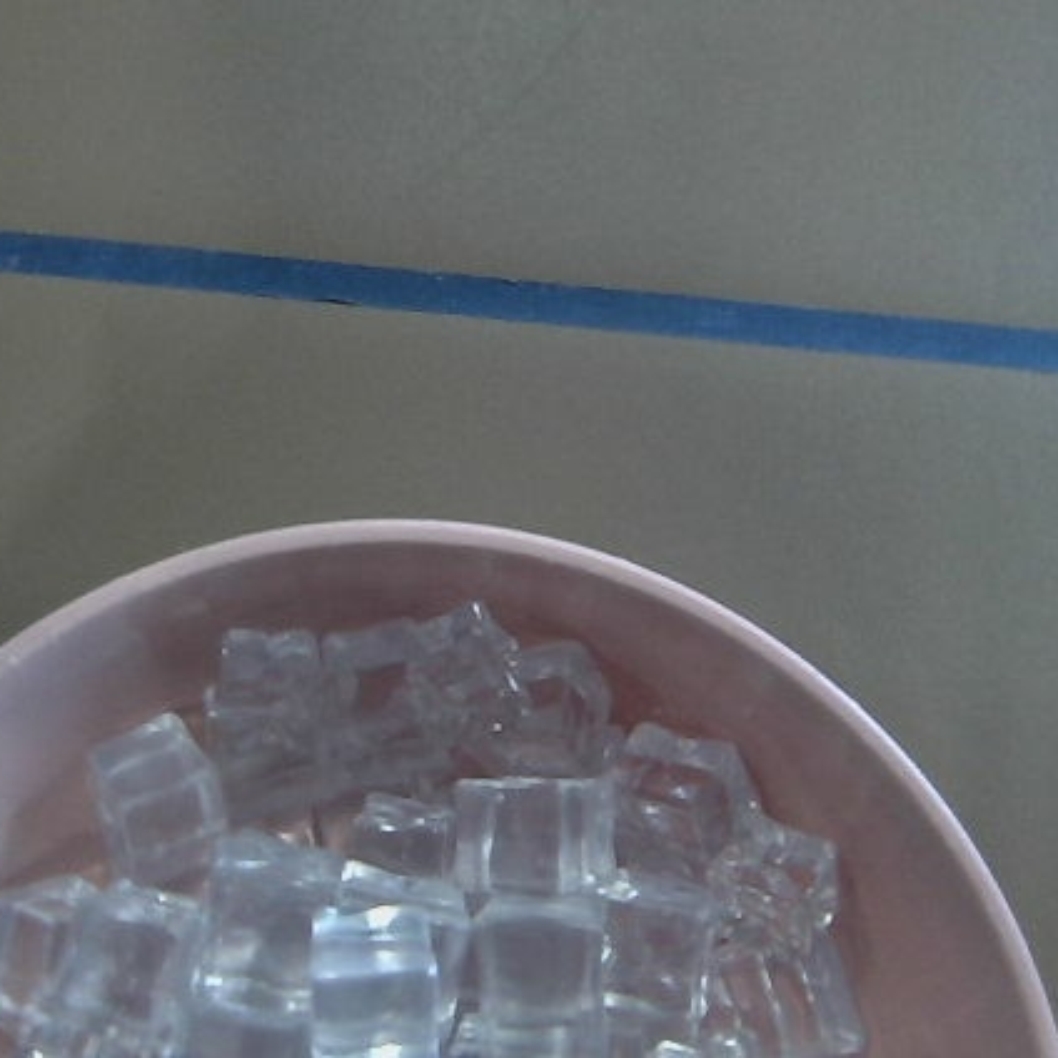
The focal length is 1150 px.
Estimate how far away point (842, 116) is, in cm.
28.2
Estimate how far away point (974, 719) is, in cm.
27.1
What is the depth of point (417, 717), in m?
0.23
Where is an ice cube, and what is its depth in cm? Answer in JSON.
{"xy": [160, 807], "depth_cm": 22.5}
